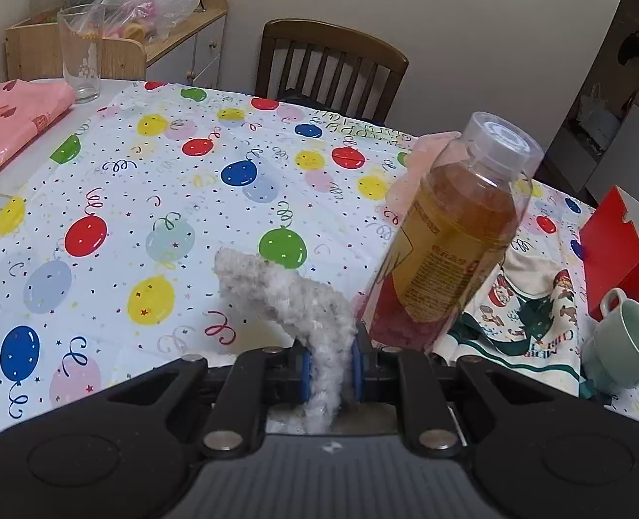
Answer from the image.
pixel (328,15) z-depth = 93.5 cm
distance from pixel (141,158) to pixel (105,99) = 18.2 cm
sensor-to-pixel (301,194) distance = 38.7 cm
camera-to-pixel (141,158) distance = 37.2 cm
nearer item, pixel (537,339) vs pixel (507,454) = pixel (507,454)
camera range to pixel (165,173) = 36.2 cm
